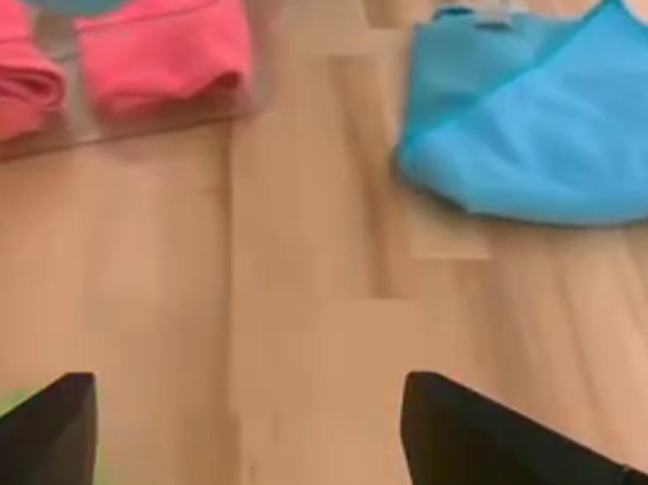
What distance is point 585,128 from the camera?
459 mm

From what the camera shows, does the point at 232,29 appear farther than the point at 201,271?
Yes

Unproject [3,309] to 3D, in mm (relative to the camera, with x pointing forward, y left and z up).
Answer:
(359, 159, -33)

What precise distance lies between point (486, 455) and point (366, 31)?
19.00 inches

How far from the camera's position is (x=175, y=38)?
18.30 inches

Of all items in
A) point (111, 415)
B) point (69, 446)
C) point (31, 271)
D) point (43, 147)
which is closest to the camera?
point (69, 446)

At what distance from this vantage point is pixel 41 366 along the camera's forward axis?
0.342 meters

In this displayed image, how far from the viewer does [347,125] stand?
0.472m

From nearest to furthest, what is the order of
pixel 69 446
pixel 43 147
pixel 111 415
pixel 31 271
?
1. pixel 69 446
2. pixel 111 415
3. pixel 31 271
4. pixel 43 147

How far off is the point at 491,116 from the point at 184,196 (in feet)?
0.571

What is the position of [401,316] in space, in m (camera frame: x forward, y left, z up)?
(0.382, -0.036, -0.036)

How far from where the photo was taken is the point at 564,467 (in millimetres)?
80

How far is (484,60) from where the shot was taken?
0.486 meters

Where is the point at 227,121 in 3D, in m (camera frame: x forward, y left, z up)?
(0.465, 0.060, 0.073)

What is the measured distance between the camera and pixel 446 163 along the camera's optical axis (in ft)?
1.370

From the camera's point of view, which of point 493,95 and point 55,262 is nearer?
point 55,262

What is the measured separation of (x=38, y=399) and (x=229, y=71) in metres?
0.390

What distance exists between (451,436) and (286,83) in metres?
0.420

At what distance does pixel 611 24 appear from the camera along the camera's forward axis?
1.731ft

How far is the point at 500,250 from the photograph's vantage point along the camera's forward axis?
1.365 ft

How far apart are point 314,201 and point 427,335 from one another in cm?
10.1

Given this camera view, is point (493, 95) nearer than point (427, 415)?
No

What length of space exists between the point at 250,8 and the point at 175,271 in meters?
0.242
